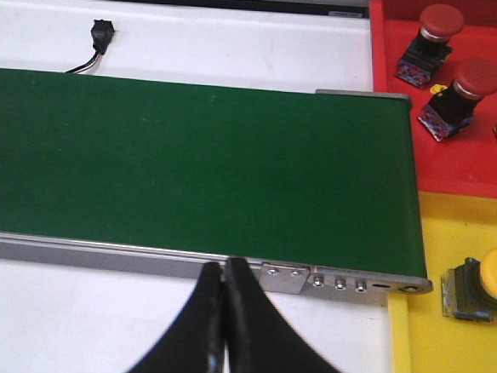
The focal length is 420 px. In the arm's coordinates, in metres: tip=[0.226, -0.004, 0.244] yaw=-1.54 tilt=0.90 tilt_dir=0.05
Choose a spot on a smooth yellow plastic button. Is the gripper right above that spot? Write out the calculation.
Smooth yellow plastic button: at (488, 265)
Spot straight below the gripper: (238, 370)
Error right in the picture ≈ 0.164 m
Error up in the picture ≈ 0.059 m
Picture right, in the arm's axes = (cos(yaw), sin(yaw)) = (cos(-1.54), sin(-1.54)) = (0.031, -1.000)
Picture up, in the arm's axes = (-sin(yaw), cos(yaw)) = (1.000, 0.031)
Move = error right × picture right + error up × picture up = 0.164 × (0.031, -1.000) + 0.059 × (1.000, 0.031) = (0.064, -0.162) m
Goal = tip + move = (0.226, -0.004) + (0.064, -0.162) = (0.290, -0.166) m
Length of the move = √(0.064² + (-0.162)²) = 0.174 m
Lined up (within 0.02 m)? 0.174 ≥ 0.02, so no
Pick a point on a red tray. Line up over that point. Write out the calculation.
Red tray: at (459, 164)
Spot straight below the gripper: (238, 370)
Error right in the picture ≈ 0.211 m
Error up in the picture ≈ 0.179 m
Picture right, in the arm's axes = (cos(yaw), sin(yaw)) = (cos(-1.54), sin(-1.54)) = (0.031, -1.000)
Picture up, in the arm's axes = (-sin(yaw), cos(yaw)) = (1.000, 0.031)
Move = error right × picture right + error up × picture up = 0.211 × (0.031, -1.000) + 0.179 × (1.000, 0.031) = (0.186, -0.205) m
Goal = tip + move = (0.226, -0.004) + (0.186, -0.205) = (0.412, -0.209) m
Length of the move = √(0.186² + (-0.205)²) = 0.277 m
Lined up to begin with (within 0.02 m)? 0.277 ≥ 0.02, so no
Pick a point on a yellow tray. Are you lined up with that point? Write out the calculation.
Yellow tray: at (442, 354)
Spot straight below the gripper: (238, 370)
Error right in the picture ≈ 0.154 m
Error up in the picture ≈ 0.016 m
Picture right, in the arm's axes = (cos(yaw), sin(yaw)) = (cos(-1.54), sin(-1.54)) = (0.031, -1.000)
Picture up, in the arm's axes = (-sin(yaw), cos(yaw)) = (1.000, 0.031)
Move = error right × picture right + error up × picture up = 0.154 × (0.031, -1.000) + 0.016 × (1.000, 0.031) = (0.021, -0.154) m
Goal = tip + move = (0.226, -0.004) + (0.021, -0.154) = (0.247, -0.158) m
Length of the move = √(0.021² + (-0.154)²) = 0.155 m
Lined up (within 0.02 m)? 0.155 ≥ 0.02, so no
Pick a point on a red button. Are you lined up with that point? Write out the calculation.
Red button: at (442, 21)
Spot straight below the gripper: (238, 370)
Error right in the picture ≈ 0.191 m
Error up in the picture ≈ 0.279 m
Picture right, in the arm's axes = (cos(yaw), sin(yaw)) = (cos(-1.54), sin(-1.54)) = (0.031, -1.000)
Picture up, in the arm's axes = (-sin(yaw), cos(yaw)) = (1.000, 0.031)
Move = error right × picture right + error up × picture up = 0.191 × (0.031, -1.000) + 0.279 × (1.000, 0.031) = (0.285, -0.182) m
Goal = tip + move = (0.226, -0.004) + (0.285, -0.182) = (0.511, -0.186) m
Length of the move = √(0.285² + (-0.182)²) = 0.338 m
Lined up (within 0.02 m)? 0.338 ≥ 0.02, so no
